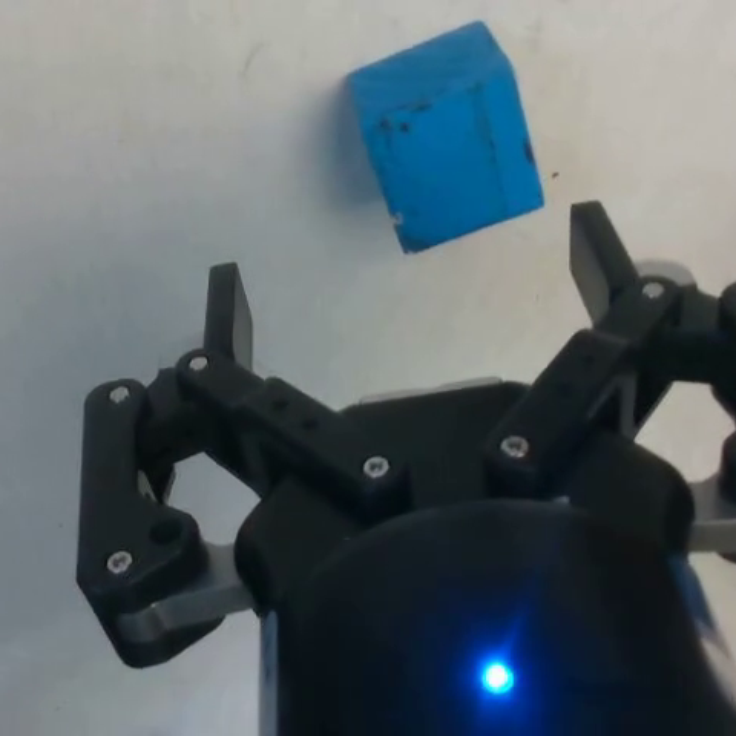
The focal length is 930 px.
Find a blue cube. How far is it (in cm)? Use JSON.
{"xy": [440, 115], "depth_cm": 28.6}
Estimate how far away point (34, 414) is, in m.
0.414
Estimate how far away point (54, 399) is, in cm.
40.9
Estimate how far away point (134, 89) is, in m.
0.330
